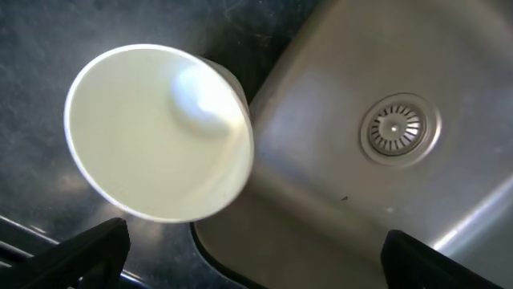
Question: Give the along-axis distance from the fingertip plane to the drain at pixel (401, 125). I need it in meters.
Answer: It's 0.277 m.

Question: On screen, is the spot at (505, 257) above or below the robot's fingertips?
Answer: The spot at (505, 257) appears below the robot's fingertips in the picture.

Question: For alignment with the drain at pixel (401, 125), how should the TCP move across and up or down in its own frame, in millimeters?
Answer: Move the gripper 206 mm right and 78 mm down.

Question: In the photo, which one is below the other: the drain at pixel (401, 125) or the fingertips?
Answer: In the photo, the fingertips are below the drain at pixel (401, 125).

